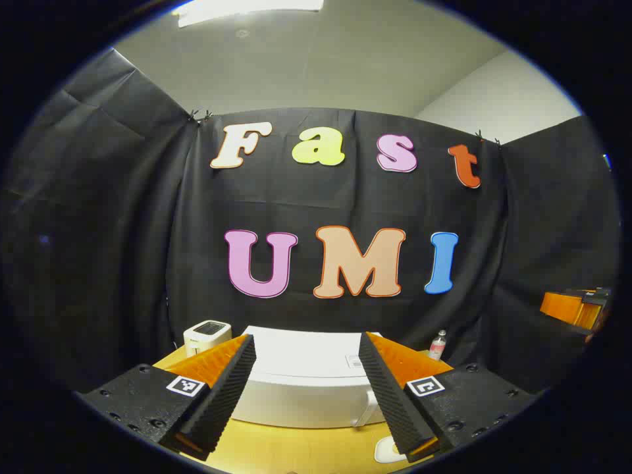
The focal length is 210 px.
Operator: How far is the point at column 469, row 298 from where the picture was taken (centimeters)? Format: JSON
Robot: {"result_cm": 69.5}
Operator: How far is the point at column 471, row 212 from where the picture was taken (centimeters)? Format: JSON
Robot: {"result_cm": 72.6}
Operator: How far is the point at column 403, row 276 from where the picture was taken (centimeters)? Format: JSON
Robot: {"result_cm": 74.0}
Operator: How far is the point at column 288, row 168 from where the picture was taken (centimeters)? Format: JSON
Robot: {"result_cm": 83.0}
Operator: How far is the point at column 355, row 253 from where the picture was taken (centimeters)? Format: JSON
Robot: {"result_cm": 76.2}
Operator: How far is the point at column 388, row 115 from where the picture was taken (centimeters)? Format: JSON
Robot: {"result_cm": 82.8}
